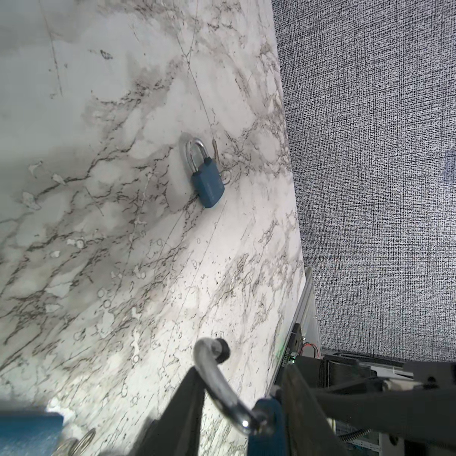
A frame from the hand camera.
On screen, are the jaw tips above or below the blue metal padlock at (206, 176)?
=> below
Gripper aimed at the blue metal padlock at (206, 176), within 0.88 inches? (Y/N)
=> N
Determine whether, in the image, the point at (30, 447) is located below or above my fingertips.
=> below
